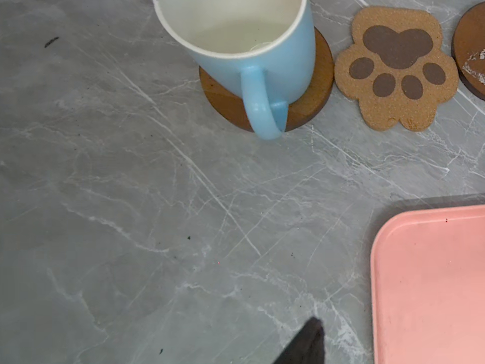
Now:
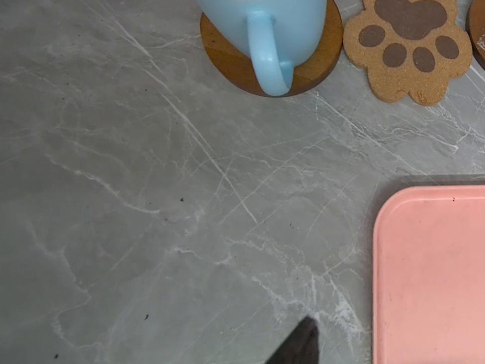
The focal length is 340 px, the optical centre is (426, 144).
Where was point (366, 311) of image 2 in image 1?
[367, 334]
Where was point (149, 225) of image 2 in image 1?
[160, 264]
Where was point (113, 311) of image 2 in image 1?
[130, 347]
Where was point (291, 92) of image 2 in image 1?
[286, 129]
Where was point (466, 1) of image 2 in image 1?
[451, 27]
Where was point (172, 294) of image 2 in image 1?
[184, 328]
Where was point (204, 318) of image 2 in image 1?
[214, 349]
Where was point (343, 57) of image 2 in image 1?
[335, 90]
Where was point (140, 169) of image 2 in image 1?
[149, 211]
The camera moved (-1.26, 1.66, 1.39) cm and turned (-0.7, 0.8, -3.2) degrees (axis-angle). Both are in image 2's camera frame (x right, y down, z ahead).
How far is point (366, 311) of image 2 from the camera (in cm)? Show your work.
In image 1: (367, 334)
Lens distortion: small, but non-square pixels can throw off triangulation
Estimated depth ≈ 25.5 cm
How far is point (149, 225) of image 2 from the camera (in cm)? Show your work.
In image 1: (160, 264)
Lens distortion: small, but non-square pixels can throw off triangulation
Estimated depth ≈ 24.0 cm
